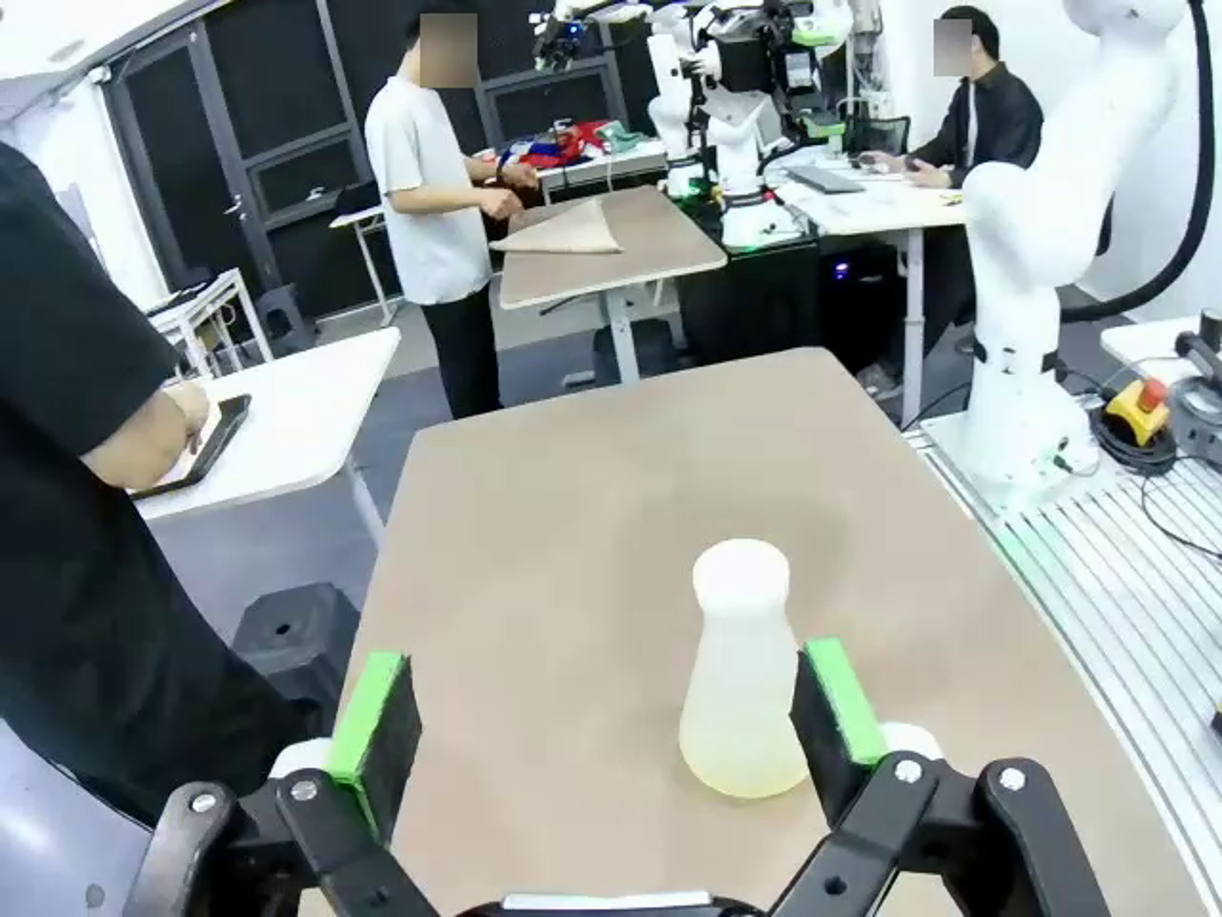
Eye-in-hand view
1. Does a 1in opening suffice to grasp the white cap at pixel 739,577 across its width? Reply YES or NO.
NO
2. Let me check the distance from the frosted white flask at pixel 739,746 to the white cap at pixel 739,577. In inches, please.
Going straight from the frosted white flask at pixel 739,746 to the white cap at pixel 739,577 covers 4.8in.
